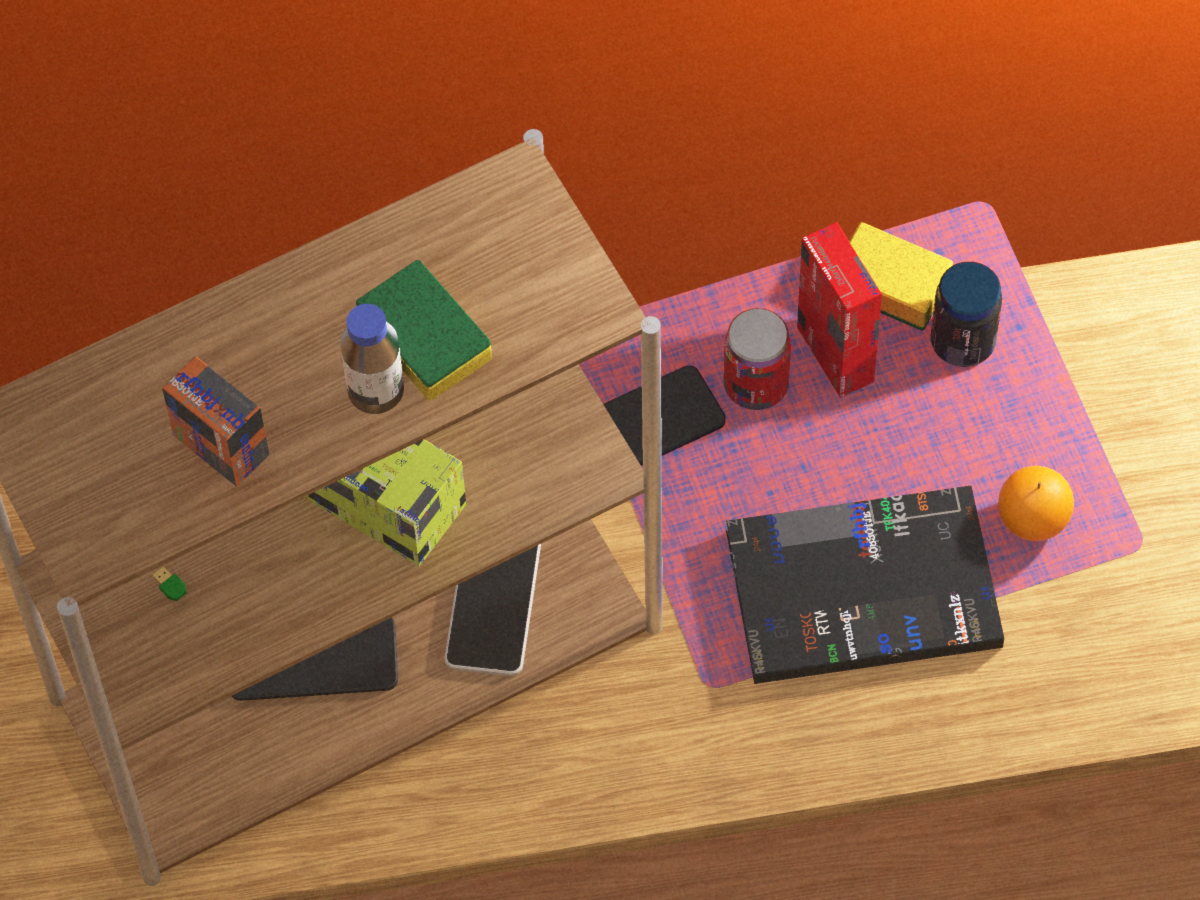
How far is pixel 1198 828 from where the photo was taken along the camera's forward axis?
14.750 ft

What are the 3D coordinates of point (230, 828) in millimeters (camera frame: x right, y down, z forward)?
(-328, 336, 3651)

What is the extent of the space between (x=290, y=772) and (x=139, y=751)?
0.138 metres

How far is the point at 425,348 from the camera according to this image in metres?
3.197

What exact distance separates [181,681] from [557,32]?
896 mm

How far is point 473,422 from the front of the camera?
11.535 feet

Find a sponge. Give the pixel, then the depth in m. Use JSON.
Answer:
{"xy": [429, 330], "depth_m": 3.204}

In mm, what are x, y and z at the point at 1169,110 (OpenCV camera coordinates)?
(600, -358, 4328)

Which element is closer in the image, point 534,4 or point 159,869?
point 159,869

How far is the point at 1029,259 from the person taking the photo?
4566mm

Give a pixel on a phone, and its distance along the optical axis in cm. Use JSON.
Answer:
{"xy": [493, 617], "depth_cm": 373.2}

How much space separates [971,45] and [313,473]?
1214 mm

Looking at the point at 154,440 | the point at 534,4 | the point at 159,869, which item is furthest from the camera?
the point at 534,4

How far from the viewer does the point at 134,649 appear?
3424 millimetres

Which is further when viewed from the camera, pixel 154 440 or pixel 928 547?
pixel 928 547

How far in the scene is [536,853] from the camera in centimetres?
364.4

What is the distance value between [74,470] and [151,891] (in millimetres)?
583

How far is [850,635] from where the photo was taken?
3711 mm

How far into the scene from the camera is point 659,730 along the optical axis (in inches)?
145.48
